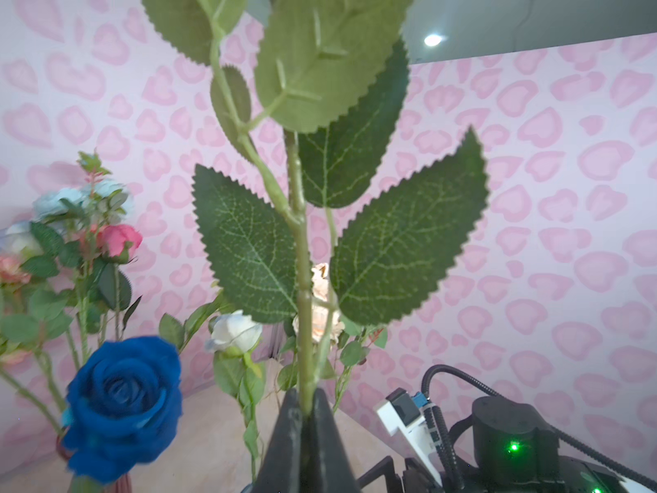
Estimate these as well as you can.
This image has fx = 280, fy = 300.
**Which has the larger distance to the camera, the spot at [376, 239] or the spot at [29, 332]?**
spot at [29, 332]

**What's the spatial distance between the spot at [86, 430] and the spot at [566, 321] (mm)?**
767

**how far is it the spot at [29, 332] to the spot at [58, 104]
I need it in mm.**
359

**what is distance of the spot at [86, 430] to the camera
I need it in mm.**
139

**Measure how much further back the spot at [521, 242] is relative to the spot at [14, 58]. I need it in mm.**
269

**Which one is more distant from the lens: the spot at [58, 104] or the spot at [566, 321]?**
spot at [566, 321]

